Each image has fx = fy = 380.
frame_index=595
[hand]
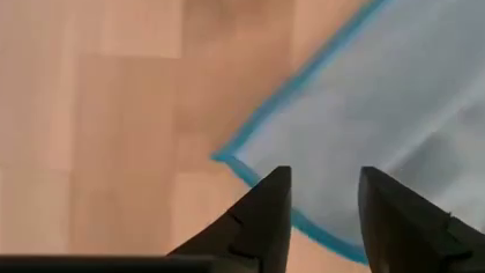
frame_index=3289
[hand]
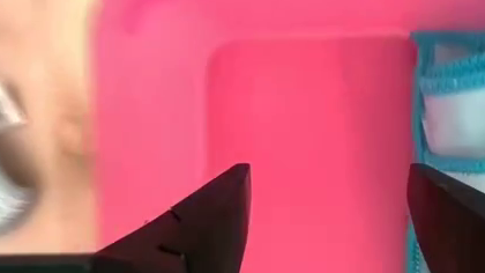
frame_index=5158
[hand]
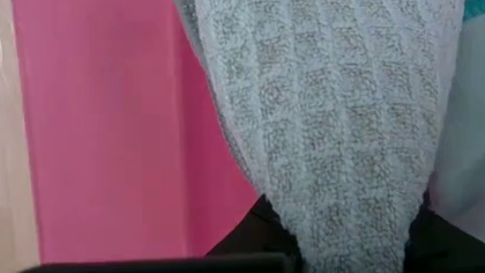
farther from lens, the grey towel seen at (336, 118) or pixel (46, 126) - Pixel (46, 126).
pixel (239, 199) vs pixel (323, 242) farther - Pixel (239, 199).
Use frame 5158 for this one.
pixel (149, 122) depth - 18.9 cm.
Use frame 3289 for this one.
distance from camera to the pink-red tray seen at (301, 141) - 17.5 cm.
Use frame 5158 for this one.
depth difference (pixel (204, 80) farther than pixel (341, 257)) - 10.8 cm.
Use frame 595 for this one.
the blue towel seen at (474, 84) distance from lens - 13.1 cm.
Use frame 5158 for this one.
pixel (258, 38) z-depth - 7.6 cm.
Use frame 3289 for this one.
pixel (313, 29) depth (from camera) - 16.7 cm.
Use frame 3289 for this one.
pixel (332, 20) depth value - 16.2 cm.
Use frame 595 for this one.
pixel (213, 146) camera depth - 16.0 cm.
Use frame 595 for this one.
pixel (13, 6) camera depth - 17.7 cm.
